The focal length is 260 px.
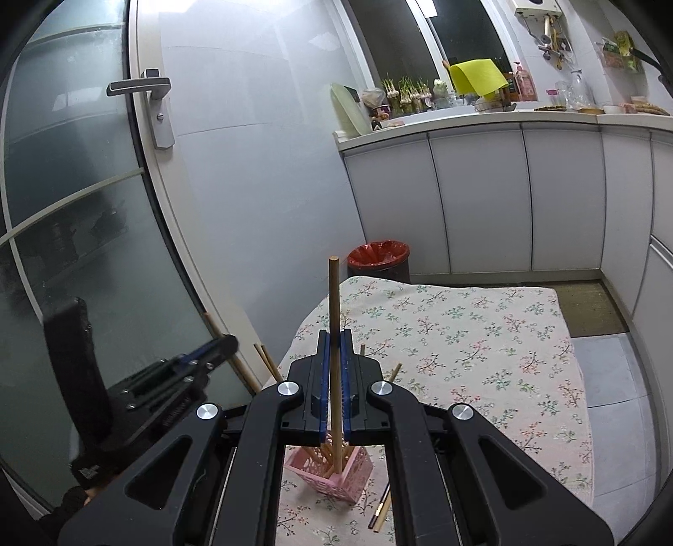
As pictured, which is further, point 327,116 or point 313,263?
point 327,116

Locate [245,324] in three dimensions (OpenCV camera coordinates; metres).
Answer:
(-0.184, 0.102, 0.497)

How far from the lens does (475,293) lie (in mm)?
583

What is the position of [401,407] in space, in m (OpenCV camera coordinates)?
(0.020, 0.041, 0.070)

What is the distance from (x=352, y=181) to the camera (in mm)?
1152

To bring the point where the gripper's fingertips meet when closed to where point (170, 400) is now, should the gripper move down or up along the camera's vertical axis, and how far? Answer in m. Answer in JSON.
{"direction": "down", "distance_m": 0.040}

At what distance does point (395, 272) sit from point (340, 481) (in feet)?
2.716

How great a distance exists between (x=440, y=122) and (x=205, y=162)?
0.845 m

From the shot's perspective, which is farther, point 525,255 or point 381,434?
point 525,255

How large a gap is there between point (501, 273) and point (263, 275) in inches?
39.73

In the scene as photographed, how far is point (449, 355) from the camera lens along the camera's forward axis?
0.453m

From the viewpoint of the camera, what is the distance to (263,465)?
0.046 metres

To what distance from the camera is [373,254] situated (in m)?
1.152

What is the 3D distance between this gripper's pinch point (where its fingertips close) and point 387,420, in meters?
0.062

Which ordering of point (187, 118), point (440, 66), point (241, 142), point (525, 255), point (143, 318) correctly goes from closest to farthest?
point (143, 318) < point (187, 118) < point (241, 142) < point (525, 255) < point (440, 66)

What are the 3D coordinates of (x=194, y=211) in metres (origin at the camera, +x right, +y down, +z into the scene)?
(-0.250, -0.111, 0.400)

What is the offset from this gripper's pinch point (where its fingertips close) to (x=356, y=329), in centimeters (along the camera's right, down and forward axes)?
(4.8, 9.4, 48.3)

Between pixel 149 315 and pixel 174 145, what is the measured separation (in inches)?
11.61

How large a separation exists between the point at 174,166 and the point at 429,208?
3.200 feet

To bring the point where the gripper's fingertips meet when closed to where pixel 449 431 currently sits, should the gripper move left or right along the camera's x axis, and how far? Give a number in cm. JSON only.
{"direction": "right", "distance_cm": 3.3}

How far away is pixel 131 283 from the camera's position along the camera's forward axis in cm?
31.1

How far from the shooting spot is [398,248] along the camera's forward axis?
1.077 metres

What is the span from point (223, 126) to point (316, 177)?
43.8 centimetres

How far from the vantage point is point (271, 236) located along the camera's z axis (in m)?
0.744

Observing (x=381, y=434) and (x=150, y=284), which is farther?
(x=150, y=284)

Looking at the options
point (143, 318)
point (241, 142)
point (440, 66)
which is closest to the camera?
point (143, 318)

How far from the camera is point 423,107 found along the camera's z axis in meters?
1.284
